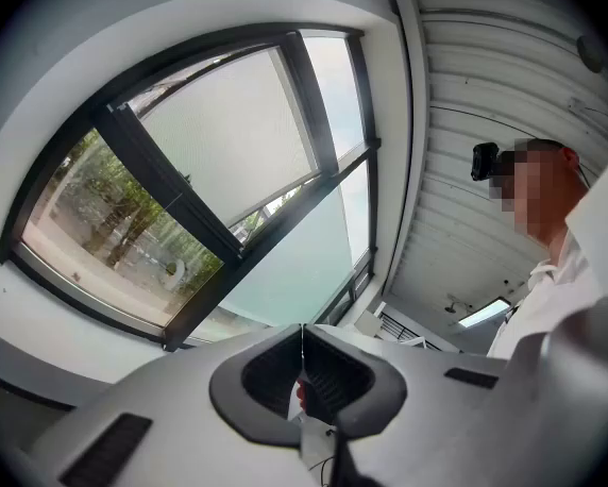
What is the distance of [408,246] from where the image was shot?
2.32m

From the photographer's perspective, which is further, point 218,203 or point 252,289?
point 252,289

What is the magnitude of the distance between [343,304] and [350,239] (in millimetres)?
1325

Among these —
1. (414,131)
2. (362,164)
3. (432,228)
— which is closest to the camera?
(414,131)

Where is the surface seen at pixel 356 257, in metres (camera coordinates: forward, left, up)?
(2.349, -0.793, -0.215)

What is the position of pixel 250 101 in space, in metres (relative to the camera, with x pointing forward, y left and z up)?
(0.643, 0.269, 0.729)

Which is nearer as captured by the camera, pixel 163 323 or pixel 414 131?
pixel 163 323

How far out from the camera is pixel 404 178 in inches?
53.36

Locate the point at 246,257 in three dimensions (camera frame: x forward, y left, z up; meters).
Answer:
(0.806, 0.302, -0.074)

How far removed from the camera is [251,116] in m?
0.69

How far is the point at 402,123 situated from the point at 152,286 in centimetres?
211.5

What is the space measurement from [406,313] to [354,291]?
7.239 feet

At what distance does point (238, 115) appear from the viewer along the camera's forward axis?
0.66 m

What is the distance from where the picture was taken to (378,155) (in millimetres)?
1375

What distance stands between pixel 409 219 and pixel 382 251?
84.6cm

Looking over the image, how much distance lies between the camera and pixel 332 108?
939 mm

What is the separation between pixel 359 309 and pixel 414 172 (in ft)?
8.21

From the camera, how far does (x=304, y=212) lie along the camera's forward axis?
958 mm

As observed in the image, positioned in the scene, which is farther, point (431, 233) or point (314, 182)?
point (431, 233)

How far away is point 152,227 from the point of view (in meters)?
0.64

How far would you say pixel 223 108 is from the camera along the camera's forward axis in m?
0.61

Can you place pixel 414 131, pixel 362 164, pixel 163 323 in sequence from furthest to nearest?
pixel 362 164
pixel 414 131
pixel 163 323

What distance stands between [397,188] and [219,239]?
5.513ft
